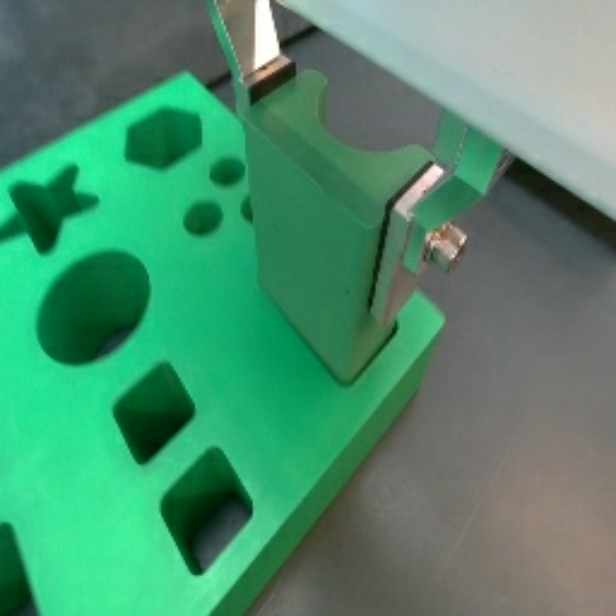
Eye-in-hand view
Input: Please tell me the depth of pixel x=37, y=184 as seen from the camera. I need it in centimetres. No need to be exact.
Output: 22cm
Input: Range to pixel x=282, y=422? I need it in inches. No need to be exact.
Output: 6in
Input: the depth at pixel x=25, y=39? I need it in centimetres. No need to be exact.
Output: 28cm
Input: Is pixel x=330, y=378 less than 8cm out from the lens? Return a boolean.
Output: false
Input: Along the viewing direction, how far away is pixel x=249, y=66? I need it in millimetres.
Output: 133mm
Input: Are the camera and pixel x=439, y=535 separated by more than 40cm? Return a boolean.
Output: false
